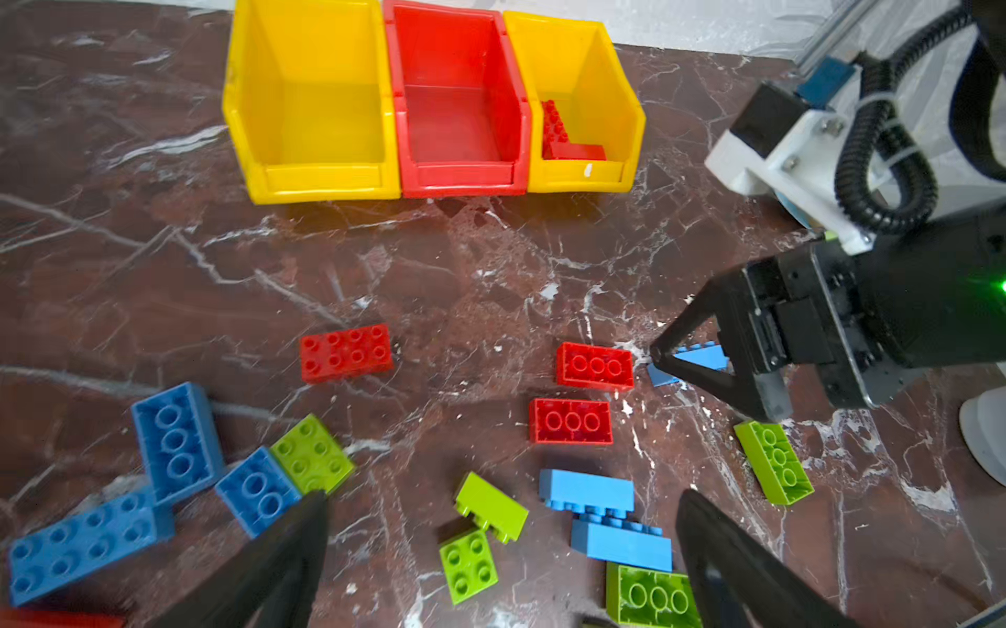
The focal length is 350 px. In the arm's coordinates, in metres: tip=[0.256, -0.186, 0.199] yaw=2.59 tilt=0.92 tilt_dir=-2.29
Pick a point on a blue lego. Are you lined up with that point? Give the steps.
Blue lego: pixel (179, 443)
Spot straight below the gripper: (444, 501)
Error right in the image ≈ -0.177 m
Error up in the image ≈ 0.034 m
Image right, in the arm's axes = (cos(yaw), sin(yaw)) = (cos(2.59), sin(2.59)) = (-0.852, 0.524)
Image up, in the arm's axes = (-sin(yaw), cos(yaw)) = (-0.524, -0.852)
Move = error right × image right + error up × image up = -0.177 × (-0.852, 0.524) + 0.034 × (-0.524, -0.852) = (0.133, -0.122) m
New position = tip + move = (0.256, -0.186) + (0.133, -0.122) = (0.389, -0.308) m
Distance to move = √(0.133² + (-0.122)²) = 0.180 m
Lined up (within 0.02 m)? 0.180 ≥ 0.02, so no
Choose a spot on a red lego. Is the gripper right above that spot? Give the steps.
Red lego: pixel (354, 351)
Spot straight below the gripper: (444, 501)
Error right in the image ≈ -0.075 m
Error up in the image ≈ 0.096 m
Image right, in the arm's axes = (cos(yaw), sin(yaw)) = (cos(2.59), sin(2.59)) = (-0.852, 0.524)
Image up, in the arm's axes = (-sin(yaw), cos(yaw)) = (-0.524, -0.852)
Move = error right × image right + error up × image up = -0.075 × (-0.852, 0.524) + 0.096 × (-0.524, -0.852) = (0.014, -0.121) m
New position = tip + move = (0.256, -0.186) + (0.014, -0.121) = (0.270, -0.307) m
Distance to move = √(0.014² + (-0.121)²) = 0.122 m
Lined up (within 0.02 m)? 0.122 ≥ 0.02, so no
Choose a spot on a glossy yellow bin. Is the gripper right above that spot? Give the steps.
Glossy yellow bin: pixel (309, 105)
Spot straight below the gripper: (444, 501)
Error right in the image ≈ -0.162 m
Error up in the image ≈ 0.350 m
Image right, in the arm's axes = (cos(yaw), sin(yaw)) = (cos(2.59), sin(2.59)) = (-0.852, 0.524)
Image up, in the arm's axes = (-sin(yaw), cos(yaw)) = (-0.524, -0.852)
Move = error right × image right + error up × image up = -0.162 × (-0.852, 0.524) + 0.350 × (-0.524, -0.852) = (-0.045, -0.383) m
New position = tip + move = (0.256, -0.186) + (-0.045, -0.383) = (0.211, -0.569) m
Distance to move = √((-0.045)² + (-0.383)²) = 0.386 m
Lined up (within 0.02 m)? 0.386 ≥ 0.02, so no
